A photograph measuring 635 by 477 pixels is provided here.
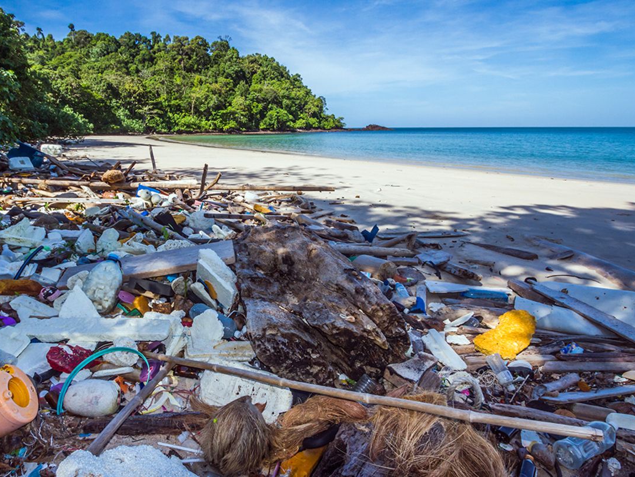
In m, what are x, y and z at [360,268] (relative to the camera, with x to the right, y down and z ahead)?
(0.51, 0.37, 4.85)

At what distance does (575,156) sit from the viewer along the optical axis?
3155 cm

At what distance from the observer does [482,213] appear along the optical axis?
28.9 feet

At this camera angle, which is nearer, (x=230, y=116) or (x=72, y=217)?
(x=72, y=217)

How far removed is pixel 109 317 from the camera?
10.2 feet

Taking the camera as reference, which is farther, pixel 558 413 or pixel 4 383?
pixel 558 413

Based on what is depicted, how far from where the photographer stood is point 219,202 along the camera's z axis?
8081 millimetres

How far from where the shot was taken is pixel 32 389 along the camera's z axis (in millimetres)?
2029

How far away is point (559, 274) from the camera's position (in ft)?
17.8

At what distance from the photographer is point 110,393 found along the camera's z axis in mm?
2244

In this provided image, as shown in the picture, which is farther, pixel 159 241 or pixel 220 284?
pixel 159 241

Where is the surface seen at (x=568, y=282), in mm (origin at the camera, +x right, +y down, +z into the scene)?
(3109, 546, 5197)

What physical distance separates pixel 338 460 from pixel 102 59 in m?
89.7

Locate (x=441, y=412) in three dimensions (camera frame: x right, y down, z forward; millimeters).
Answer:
(638, 913, 2104)

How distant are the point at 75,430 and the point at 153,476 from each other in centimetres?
68

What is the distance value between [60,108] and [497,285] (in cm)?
2980

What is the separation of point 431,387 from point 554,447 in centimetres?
71

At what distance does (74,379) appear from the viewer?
7.95 ft

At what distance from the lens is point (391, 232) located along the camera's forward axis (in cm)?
712

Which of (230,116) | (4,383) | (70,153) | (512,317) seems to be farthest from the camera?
(230,116)

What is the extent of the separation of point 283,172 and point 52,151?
1011cm

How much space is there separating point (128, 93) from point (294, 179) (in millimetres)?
49634

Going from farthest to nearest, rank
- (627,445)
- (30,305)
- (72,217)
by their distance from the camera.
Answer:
(72,217) > (30,305) > (627,445)
